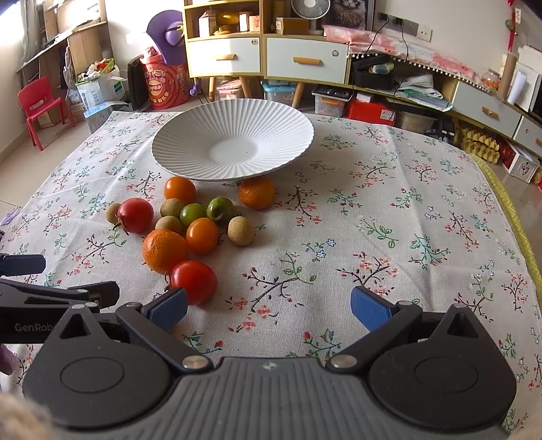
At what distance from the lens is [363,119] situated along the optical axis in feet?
3.519

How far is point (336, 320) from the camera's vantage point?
182 millimetres

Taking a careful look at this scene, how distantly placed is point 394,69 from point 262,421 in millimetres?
1264

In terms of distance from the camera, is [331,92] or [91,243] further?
[331,92]

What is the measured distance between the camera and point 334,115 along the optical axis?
3.691 ft

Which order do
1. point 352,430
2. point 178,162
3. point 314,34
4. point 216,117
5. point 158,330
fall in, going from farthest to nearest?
point 314,34 > point 216,117 > point 178,162 > point 158,330 > point 352,430

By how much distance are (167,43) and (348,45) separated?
890 mm

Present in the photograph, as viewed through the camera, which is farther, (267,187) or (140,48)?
(140,48)

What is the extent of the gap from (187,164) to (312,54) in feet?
3.139

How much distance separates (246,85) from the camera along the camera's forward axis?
110.6cm

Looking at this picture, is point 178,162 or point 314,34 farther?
point 314,34

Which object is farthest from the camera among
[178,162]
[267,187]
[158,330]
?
[178,162]

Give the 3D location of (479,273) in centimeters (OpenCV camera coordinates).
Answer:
(22.0, 4.5, 19.3)

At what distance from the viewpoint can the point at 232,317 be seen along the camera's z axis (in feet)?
0.622

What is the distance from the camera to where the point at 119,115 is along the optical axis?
0.457 metres

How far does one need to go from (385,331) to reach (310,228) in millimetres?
181

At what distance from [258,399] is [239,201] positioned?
243mm

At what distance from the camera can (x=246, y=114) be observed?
14.13 inches

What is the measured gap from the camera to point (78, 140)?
1134mm

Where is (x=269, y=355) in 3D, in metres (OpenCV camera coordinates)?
(0.001, 0.091, 0.168)

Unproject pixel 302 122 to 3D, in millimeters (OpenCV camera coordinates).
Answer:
(45, -145, 317)

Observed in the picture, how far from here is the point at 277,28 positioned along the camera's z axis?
84.4 cm

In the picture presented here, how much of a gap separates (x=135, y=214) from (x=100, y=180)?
149 millimetres
